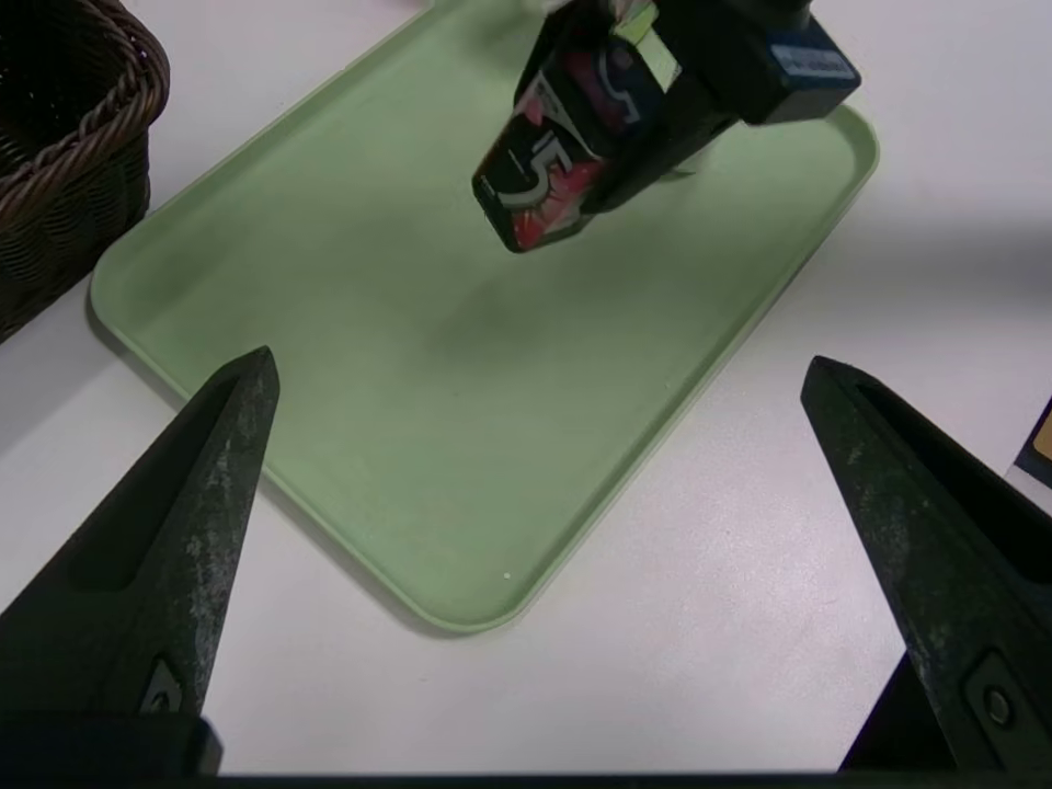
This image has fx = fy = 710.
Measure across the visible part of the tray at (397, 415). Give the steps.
Actual span ≈ 27.1 cm
Edge pixels: (328, 80), (683, 408)
Apparent span = √((683 - 328)² + (408 - 80)²) = 483 px
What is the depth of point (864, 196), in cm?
40.7
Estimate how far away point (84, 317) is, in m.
0.353
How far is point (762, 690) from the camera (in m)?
0.302
